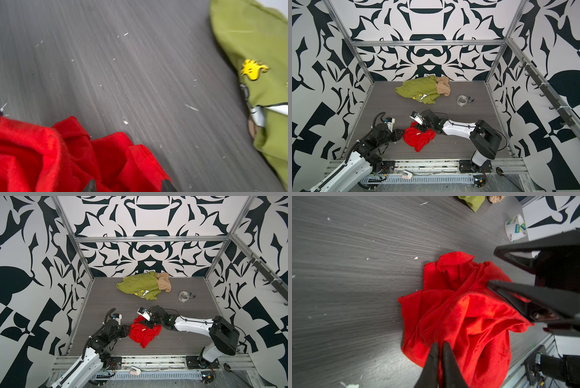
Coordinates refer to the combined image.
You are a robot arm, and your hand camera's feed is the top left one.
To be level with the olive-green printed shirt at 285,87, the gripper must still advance 11.1 centimeters.
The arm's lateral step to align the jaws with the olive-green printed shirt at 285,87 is 20.7 centimeters right.
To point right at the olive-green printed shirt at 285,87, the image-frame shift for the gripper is up.
